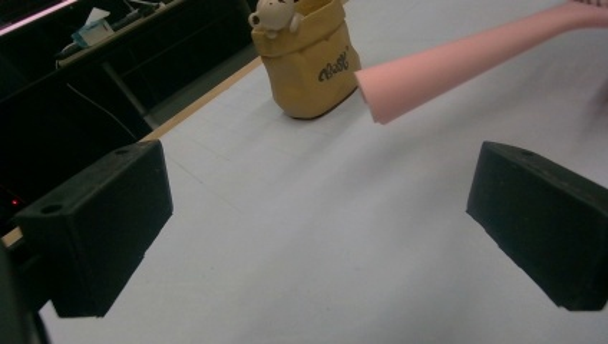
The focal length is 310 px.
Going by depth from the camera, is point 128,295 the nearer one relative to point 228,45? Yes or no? yes
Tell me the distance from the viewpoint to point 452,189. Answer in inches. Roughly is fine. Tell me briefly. About 6 inches.
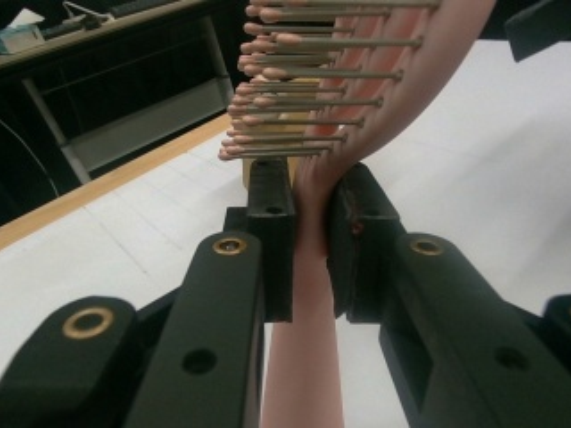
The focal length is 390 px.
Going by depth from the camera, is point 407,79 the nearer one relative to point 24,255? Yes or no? yes
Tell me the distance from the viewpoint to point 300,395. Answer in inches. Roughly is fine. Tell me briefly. About 4 inches.
